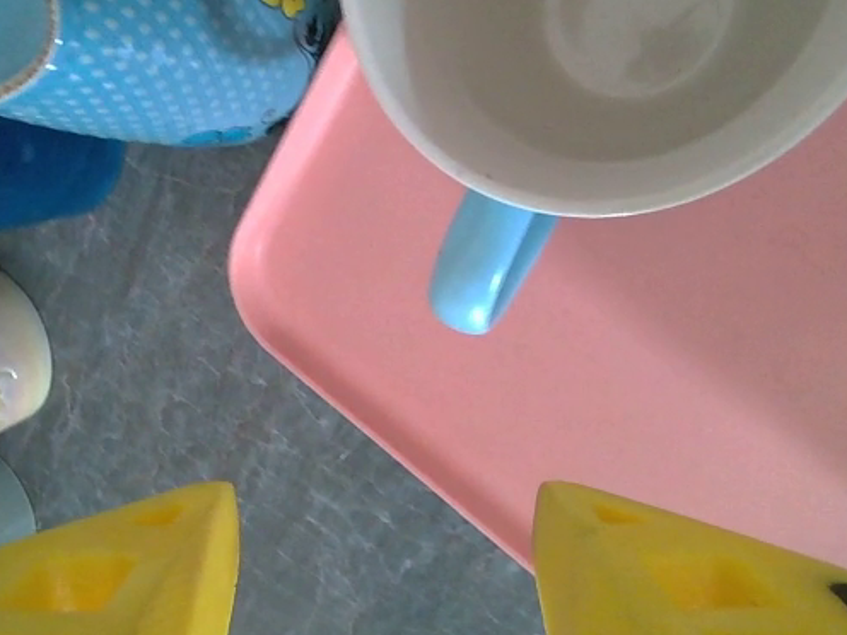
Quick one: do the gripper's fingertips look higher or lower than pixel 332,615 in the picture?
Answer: Higher
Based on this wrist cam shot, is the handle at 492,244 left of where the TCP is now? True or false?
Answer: False
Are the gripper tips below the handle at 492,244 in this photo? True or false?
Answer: True
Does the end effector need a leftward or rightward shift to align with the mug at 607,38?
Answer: Right
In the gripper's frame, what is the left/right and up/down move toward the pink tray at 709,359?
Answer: 0.099 metres to the right; 0.042 metres down
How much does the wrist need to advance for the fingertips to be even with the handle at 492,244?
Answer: About 0.044 metres
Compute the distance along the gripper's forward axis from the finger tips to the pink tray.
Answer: About 0.101 metres
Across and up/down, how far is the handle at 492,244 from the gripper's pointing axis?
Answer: 0.020 metres to the right; 0.022 metres up
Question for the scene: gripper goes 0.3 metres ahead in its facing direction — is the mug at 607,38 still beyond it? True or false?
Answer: False
